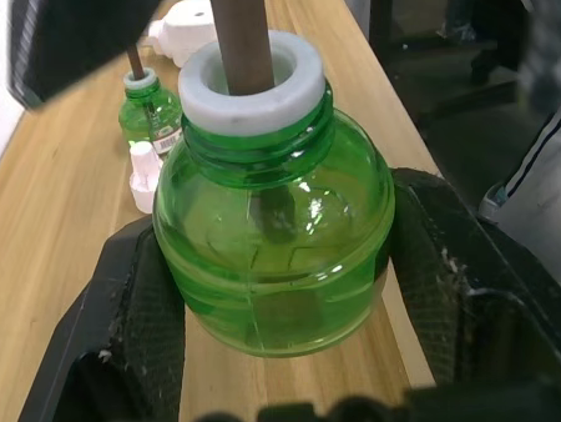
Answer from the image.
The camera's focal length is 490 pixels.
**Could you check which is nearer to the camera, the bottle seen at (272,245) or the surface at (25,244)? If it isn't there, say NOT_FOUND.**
The bottle seen at (272,245)

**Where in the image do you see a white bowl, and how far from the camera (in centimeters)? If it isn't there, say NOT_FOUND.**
NOT_FOUND

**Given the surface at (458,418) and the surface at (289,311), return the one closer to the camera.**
The surface at (458,418)

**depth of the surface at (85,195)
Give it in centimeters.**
Around 31.8 cm

